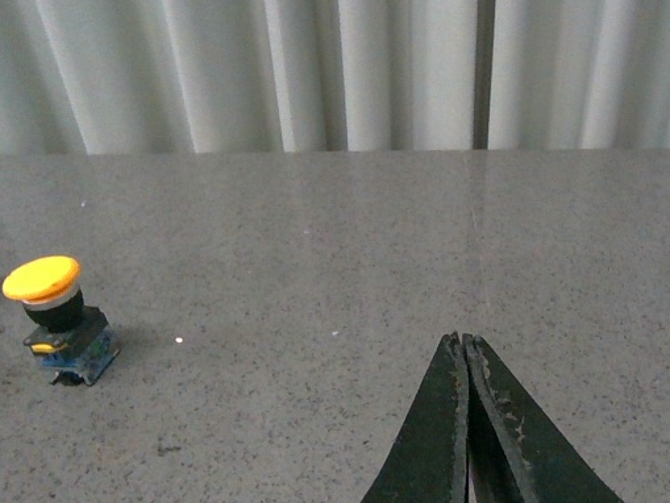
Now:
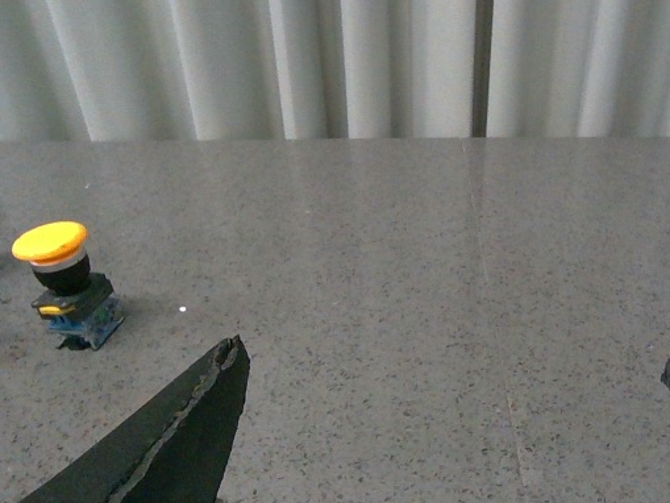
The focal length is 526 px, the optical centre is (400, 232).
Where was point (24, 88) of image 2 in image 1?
[19, 100]
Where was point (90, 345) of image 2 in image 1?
[84, 381]
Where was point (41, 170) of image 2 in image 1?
[36, 186]
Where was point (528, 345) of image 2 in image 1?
[531, 380]
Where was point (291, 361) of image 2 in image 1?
[289, 398]
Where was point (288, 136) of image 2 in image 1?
[287, 148]
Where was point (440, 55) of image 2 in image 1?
[440, 66]
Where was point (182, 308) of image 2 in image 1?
[178, 339]
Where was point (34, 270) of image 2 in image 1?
[26, 307]
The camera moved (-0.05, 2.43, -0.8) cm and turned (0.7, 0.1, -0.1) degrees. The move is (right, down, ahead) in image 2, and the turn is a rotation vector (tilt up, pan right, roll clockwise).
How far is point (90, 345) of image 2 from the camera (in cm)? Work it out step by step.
In image 1: (84, 381)
Lens distortion: small
Without the rotation = (84, 381) rotated by (-0.7, -0.1, 0.1) degrees = (81, 388)
Parallax in y = 388 - 345 = 43 px
Pixels from centre = 388 - 232 = 156 px
Depth = (focal length × move down - pixels from centre × move ahead) / parallax = (526 × 2.43 - 156 × (-0.8)) / 43 = (1278.18 - (-124.8)) / 43 = 1402.98 / 43 = 32.6 cm
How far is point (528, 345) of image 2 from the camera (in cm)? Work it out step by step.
In image 1: (531, 380)
Lens distortion: small
Without the rotation = (531, 380) rotated by (-0.7, -0.1, 0.1) degrees = (530, 387)
Parallax in y = 387 - 345 = 42 px
Pixels from centre = 387 - 232 = 155 px
Depth = (focal length × move down - pixels from centre × move ahead) / parallax = (526 × 2.43 - 155 × (-0.8)) / 42 = (1278.18 - (-124)) / 42 = 1402.18 / 42 = 33.4 cm
